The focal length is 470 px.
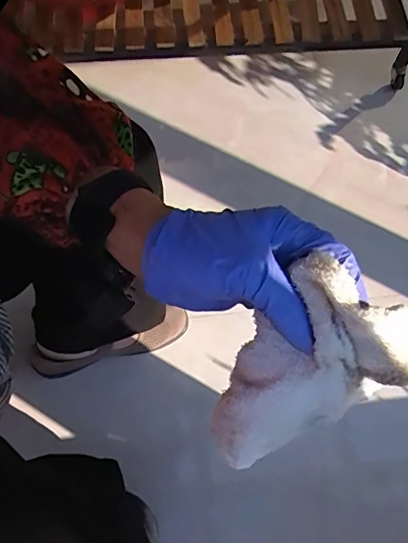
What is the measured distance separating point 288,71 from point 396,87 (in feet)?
0.78

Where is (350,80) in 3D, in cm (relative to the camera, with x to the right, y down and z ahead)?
(33.8, -43.9, 106.0)

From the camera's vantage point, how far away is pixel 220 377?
2.626 ft

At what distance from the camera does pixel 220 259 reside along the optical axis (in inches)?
10.00

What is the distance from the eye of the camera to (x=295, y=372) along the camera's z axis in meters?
0.27

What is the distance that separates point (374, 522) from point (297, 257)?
101.65 inches

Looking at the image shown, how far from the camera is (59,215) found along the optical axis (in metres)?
0.31

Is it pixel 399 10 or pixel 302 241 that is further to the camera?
pixel 399 10

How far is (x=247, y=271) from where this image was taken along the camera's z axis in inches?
9.80

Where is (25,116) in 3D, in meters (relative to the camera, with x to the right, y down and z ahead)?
(-0.122, -0.106, 0.312)

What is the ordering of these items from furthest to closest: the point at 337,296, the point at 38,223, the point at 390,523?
the point at 390,523 > the point at 38,223 > the point at 337,296

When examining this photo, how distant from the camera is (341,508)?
2510 millimetres

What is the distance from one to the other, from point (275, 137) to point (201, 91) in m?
0.20

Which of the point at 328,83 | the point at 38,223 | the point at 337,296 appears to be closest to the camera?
the point at 337,296

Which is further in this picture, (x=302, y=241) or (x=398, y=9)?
(x=398, y=9)

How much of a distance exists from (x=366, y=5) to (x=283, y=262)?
872mm

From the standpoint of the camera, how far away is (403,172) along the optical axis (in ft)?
3.09

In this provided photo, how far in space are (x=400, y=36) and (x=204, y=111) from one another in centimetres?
41.5

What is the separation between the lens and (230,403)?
0.969 ft

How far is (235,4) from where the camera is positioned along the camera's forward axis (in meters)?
0.91

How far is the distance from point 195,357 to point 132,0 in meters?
0.69

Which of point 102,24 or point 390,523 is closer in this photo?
point 102,24

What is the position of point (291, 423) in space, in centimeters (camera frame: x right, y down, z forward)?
(5.2, 9.1, 29.1)
